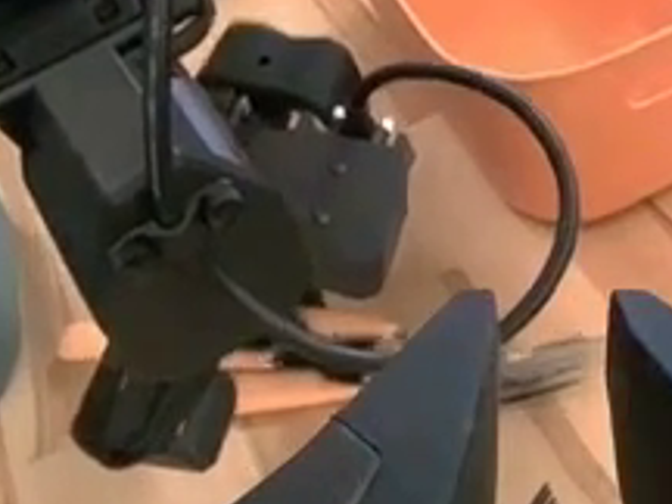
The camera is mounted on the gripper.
What's the range from the camera to point (48, 331), in inches?
Answer: 20.7 in.
How far is it from point (206, 150) over to point (48, 331), in inches?
Answer: 11.8 in.
How far from point (315, 48) is point (259, 458), in inches?
Answer: 6.9 in.
Distance, point (247, 462) to point (70, 129), in inches?
Answer: 8.9 in.
